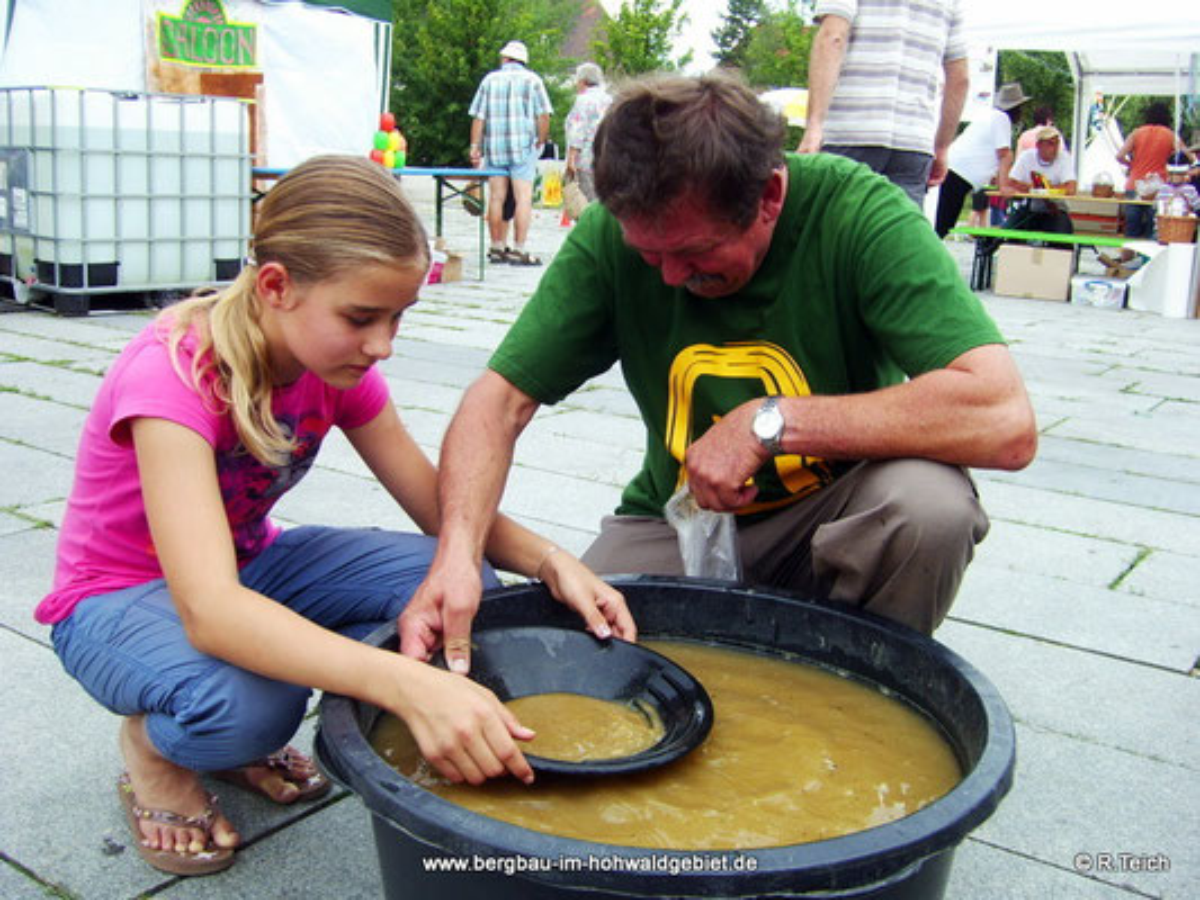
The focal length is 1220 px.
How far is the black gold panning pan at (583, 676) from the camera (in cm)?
174.9
